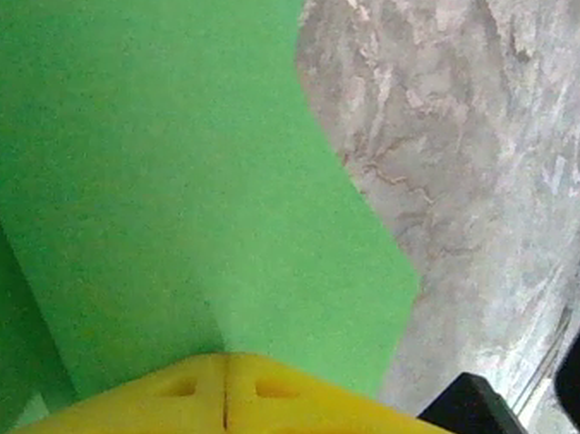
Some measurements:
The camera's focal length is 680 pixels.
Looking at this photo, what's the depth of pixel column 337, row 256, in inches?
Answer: around 4.3 inches
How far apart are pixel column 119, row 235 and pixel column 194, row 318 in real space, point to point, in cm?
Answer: around 1.9 centimeters
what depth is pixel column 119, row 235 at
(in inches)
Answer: around 2.9 inches
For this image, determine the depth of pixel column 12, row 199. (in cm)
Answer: around 6.5 centimeters
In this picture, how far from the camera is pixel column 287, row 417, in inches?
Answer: around 2.9 inches
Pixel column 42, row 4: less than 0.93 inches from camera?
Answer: nope
